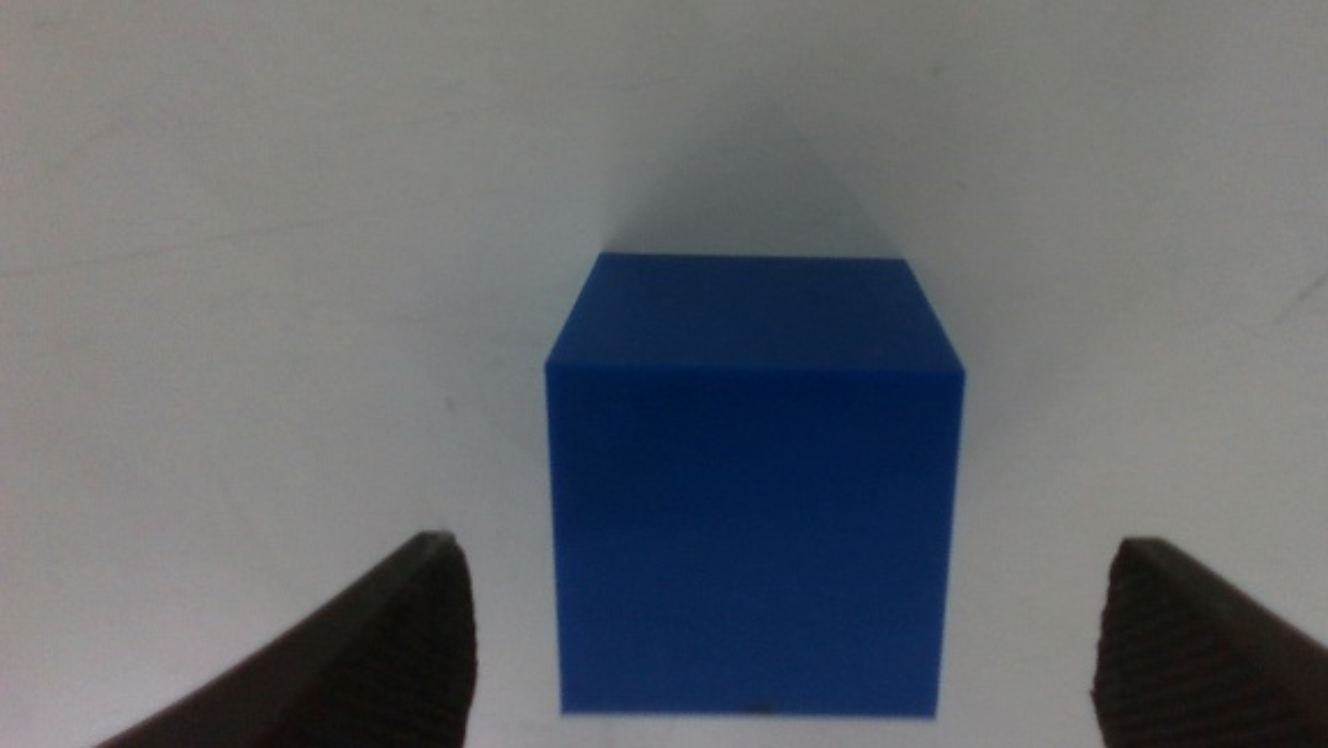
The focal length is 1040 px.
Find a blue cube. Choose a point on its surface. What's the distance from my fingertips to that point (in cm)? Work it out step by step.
Where the fingertips would meet: at (791, 609), depth ~ 11.9 cm
Blue cube: at (758, 372), depth ~ 13.0 cm
Forward = object depth - fingertip depth = 13.0 - 11.9 = 1.1 cm
Right of the fingertips ~ -0.4 cm
Down from the fingertips ~ -2.7 cm
Straight-line distance = sqrt(forward**2 + right**2 + down**2) = sqrt(1.1**2 + (-0.4)**2 + (-2.7)**2) = 2.9 cm
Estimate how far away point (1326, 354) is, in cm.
17.4
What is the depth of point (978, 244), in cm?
16.9
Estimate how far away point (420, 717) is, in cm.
10.1
